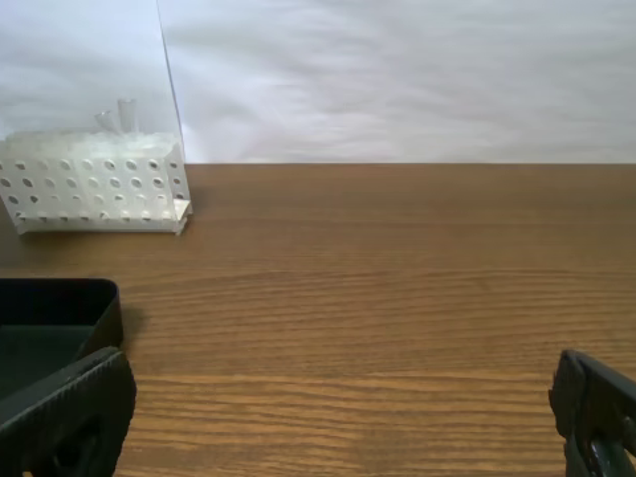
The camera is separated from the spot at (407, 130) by 601 millimeters.
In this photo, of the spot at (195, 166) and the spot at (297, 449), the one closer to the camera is the spot at (297, 449).
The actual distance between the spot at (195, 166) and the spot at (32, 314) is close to 327 millimeters.
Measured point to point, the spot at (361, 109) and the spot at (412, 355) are 375 millimeters apart.
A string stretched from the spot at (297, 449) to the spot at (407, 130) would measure 460 millimeters.
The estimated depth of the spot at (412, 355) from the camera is 324 millimeters.
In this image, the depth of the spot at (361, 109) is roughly 589 millimeters.
